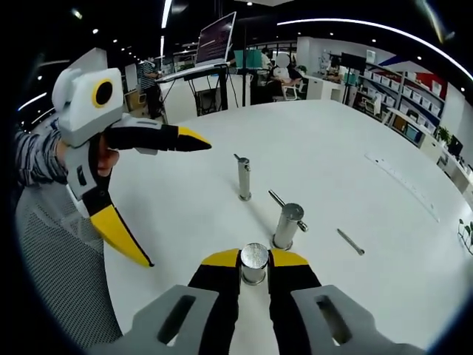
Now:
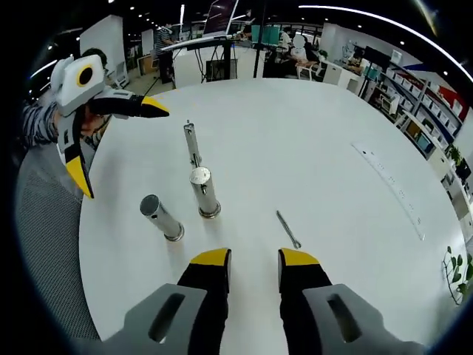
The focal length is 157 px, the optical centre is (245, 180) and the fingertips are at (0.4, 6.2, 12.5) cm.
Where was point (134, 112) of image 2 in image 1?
[167, 146]
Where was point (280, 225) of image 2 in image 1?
[342, 239]
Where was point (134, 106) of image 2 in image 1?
[168, 137]
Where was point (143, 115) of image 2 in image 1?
[179, 148]
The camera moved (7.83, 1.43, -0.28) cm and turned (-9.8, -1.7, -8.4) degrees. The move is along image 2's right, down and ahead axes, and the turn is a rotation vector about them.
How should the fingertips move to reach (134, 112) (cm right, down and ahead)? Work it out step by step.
In image 1: (167, 146)
Lens distortion: too large to triangulate
Depth by eye ≈ 16.8 cm
Right of the camera ≈ -16.0 cm
Down from the camera ≈ -9.8 cm
From the fingertips = (right, down, depth) - fingertips = (-16.0, -9.8, 16.8) - (0.4, 6.2, 12.5) = (-16.4, -16.0, 4.3) cm
If I closed now, would that point be between the fingertips? no
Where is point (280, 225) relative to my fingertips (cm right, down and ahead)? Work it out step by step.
In image 1: (342, 239)
Lens distortion: too large to triangulate
Depth by eye ≈ 17.4 cm
Right of the camera ≈ 4.0 cm
Down from the camera ≈ 5.2 cm
From the fingertips = (right, down, depth) - fingertips = (4.0, 5.2, 17.4) - (0.4, 6.2, 12.5) = (3.6, -1.0, 4.9) cm
If I closed now, would that point be between the fingertips? no
